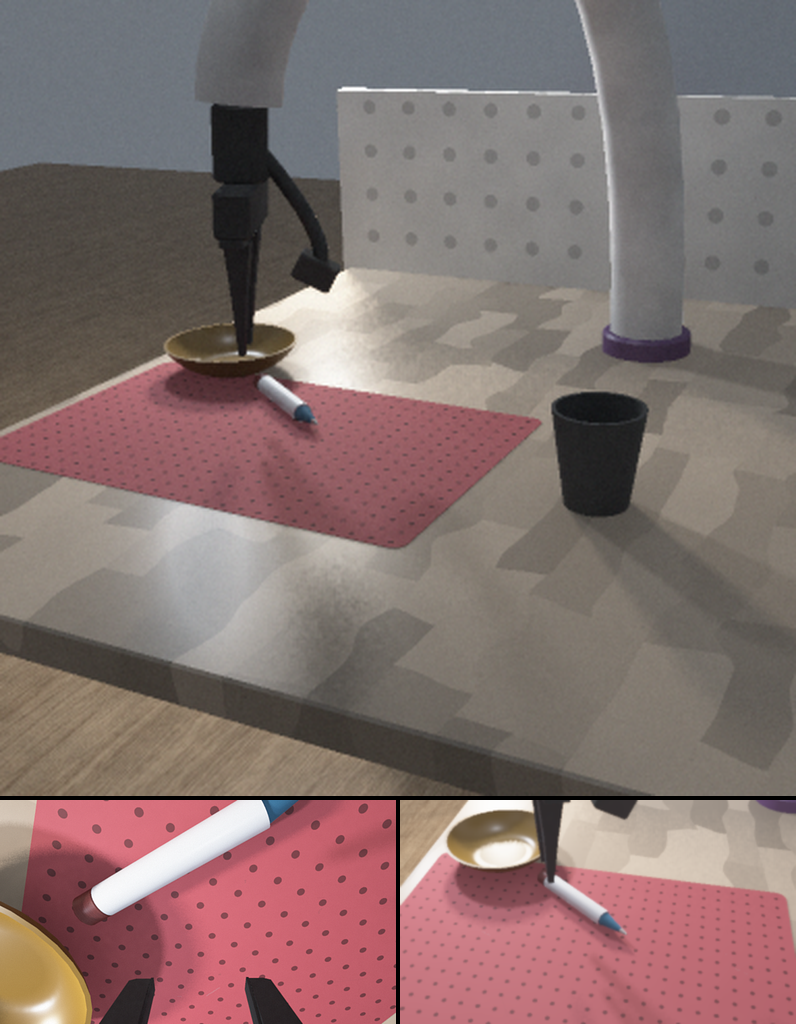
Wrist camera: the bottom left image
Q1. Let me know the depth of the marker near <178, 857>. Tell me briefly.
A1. About 10.0 centimeters.

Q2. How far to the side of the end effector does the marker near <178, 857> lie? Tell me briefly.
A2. Looks like 0.9 centimeters to the left.

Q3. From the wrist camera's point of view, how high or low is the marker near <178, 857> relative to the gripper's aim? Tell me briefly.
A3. Just 3.5 centimeters up.

